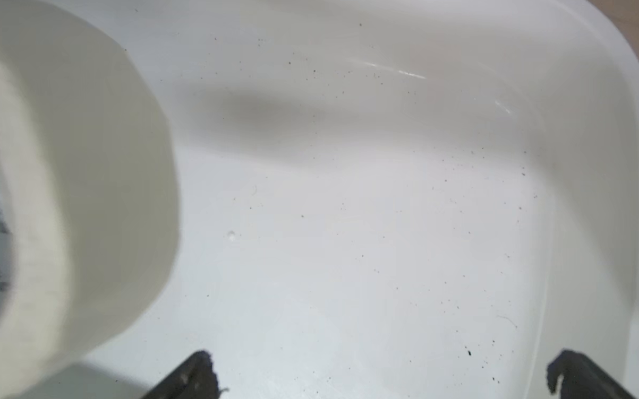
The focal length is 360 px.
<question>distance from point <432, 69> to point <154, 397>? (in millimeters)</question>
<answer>233 mm.</answer>
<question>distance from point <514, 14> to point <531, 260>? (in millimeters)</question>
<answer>146 mm.</answer>
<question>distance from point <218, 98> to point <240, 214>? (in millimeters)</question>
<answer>86 mm.</answer>
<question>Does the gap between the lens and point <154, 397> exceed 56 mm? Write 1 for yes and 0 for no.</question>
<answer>1</answer>
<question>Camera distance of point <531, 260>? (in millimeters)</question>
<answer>220 mm.</answer>
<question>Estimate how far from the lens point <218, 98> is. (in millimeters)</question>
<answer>293 mm.</answer>
